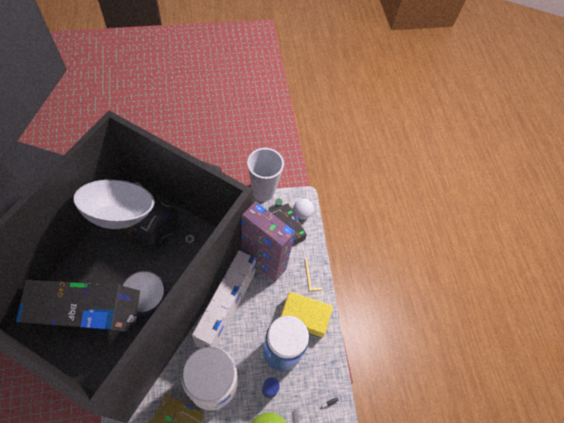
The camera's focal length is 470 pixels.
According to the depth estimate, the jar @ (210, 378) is seventy-three centimetres from the camera.
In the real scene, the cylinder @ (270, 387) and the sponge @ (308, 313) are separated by fifteen centimetres, point to point.
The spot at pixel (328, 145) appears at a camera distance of two hundred twenty-six centimetres.
